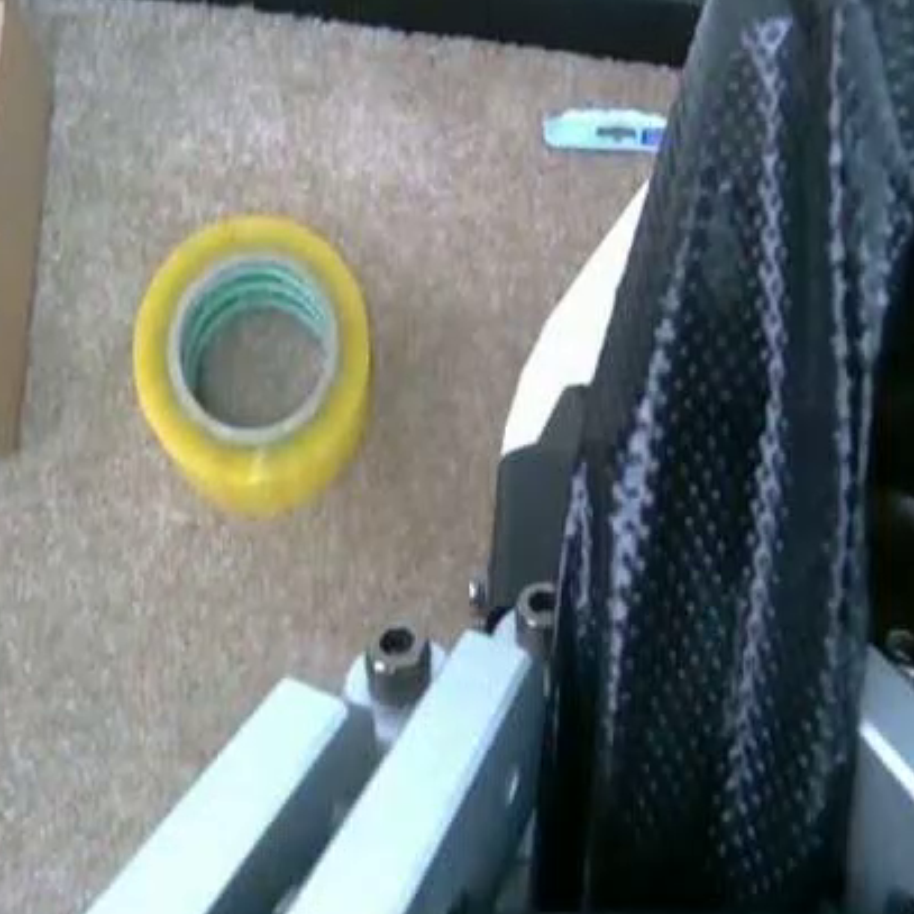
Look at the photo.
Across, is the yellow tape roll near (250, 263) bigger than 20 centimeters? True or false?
false

